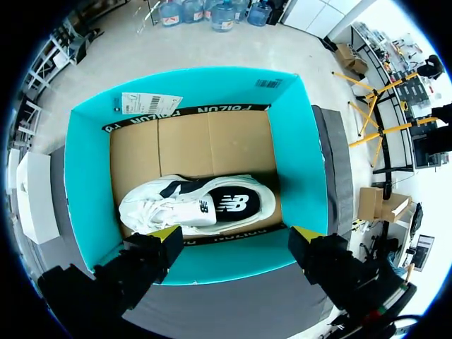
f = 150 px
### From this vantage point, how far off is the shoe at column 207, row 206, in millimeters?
221mm

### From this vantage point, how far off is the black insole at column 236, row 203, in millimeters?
260mm

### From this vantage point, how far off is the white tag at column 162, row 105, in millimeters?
229mm

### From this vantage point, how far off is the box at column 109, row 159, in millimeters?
252mm

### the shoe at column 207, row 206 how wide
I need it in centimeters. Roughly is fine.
9cm

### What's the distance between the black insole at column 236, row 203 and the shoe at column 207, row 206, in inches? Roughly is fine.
2in

